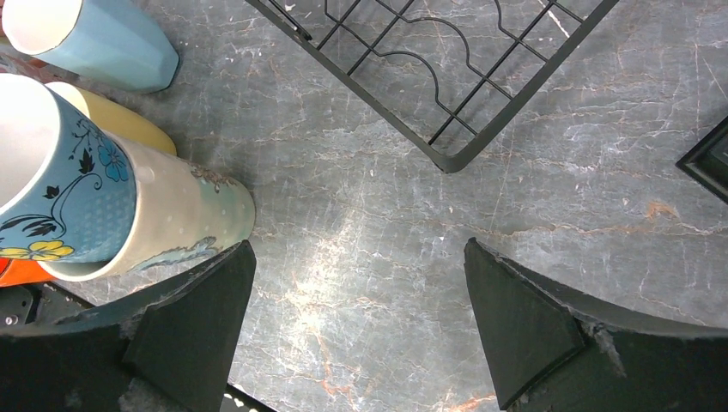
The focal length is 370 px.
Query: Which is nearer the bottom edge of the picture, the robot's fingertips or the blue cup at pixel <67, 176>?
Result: the robot's fingertips
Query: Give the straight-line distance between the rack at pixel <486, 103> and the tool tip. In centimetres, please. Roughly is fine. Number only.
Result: 20
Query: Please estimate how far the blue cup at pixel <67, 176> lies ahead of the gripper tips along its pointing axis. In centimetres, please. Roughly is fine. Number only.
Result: 3
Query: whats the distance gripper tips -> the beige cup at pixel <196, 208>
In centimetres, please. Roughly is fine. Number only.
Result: 16
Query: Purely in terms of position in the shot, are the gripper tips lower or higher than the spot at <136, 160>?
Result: lower
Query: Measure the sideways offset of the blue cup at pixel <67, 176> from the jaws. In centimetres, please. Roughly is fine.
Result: 13 left
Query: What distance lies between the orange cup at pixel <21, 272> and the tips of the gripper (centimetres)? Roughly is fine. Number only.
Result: 34
